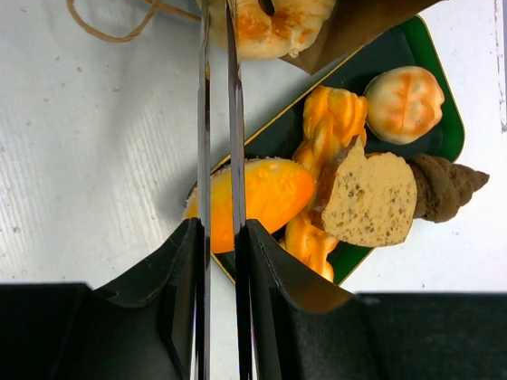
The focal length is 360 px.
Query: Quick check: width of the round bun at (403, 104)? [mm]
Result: 76 millimetres wide.
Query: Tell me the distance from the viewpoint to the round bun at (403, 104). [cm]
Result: It's roughly 33.0 centimetres from the lens.
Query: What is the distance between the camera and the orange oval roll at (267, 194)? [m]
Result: Looks like 0.268 metres.
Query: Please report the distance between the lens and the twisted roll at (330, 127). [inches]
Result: Roughly 12.6 inches.
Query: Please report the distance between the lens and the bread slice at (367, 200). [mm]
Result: 305 millimetres.
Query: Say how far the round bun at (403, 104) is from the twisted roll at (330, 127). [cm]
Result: I'd say 7.5 centimetres.
